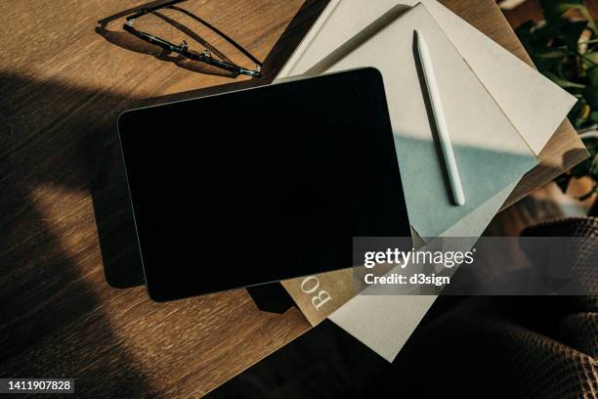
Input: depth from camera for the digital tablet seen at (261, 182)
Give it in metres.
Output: 0.565 metres.
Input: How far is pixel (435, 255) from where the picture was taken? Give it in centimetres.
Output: 62.6 centimetres.
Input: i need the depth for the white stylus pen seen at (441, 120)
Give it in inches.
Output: 23.6 inches.
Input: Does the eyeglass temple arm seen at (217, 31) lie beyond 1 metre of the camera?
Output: No.
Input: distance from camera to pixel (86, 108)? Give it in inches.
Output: 23.9 inches.
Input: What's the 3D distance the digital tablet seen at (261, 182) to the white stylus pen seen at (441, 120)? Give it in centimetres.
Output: 18.3 centimetres.
